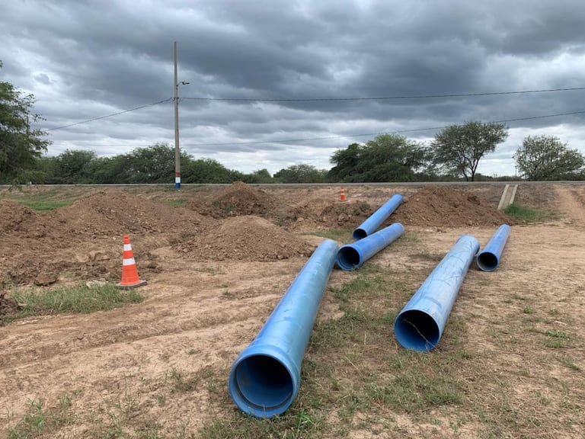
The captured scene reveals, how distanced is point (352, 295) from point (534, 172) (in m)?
38.3

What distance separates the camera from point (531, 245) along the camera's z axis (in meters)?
9.36

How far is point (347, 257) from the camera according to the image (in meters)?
7.59

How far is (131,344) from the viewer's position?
3.94m

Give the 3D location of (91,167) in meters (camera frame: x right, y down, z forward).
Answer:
(-26.55, -6.88, 50.44)

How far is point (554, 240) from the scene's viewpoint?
9937 mm

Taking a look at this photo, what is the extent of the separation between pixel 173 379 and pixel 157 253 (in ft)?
18.4

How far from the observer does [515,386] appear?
10.2ft

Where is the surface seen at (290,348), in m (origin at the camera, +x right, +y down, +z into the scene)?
(-0.01, 0.99, 2.93)

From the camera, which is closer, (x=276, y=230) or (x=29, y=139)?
(x=276, y=230)

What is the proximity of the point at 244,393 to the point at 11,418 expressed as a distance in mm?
1706

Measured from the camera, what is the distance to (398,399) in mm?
2928

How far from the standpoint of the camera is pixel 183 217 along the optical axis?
12.9m

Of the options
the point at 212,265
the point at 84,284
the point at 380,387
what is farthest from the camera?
the point at 212,265

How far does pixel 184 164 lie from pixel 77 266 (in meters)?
38.3

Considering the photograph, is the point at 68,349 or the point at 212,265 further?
the point at 212,265

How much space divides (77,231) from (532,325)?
9.91 m

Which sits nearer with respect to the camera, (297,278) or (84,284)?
(297,278)

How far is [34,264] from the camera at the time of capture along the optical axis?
679cm

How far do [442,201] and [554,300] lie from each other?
8.98m

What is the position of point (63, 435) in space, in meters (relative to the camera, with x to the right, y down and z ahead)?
(-1.56, 1.47, 2.61)

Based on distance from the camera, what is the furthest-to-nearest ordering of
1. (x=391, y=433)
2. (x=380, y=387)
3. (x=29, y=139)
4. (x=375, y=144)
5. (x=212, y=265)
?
(x=375, y=144) > (x=29, y=139) > (x=212, y=265) > (x=380, y=387) > (x=391, y=433)

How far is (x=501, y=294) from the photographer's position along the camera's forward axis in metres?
5.54
